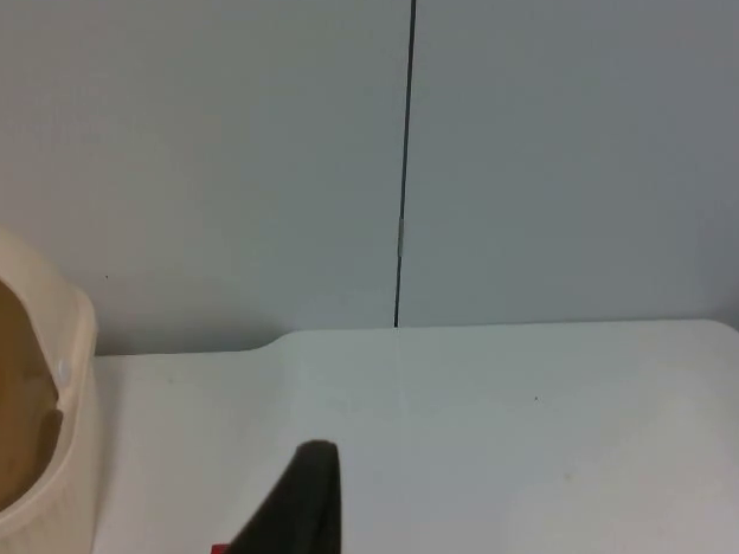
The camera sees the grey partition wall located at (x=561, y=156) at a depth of 62.4 cm.
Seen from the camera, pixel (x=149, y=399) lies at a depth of 68.1 cm.
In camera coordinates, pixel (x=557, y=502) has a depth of 59.4 cm.
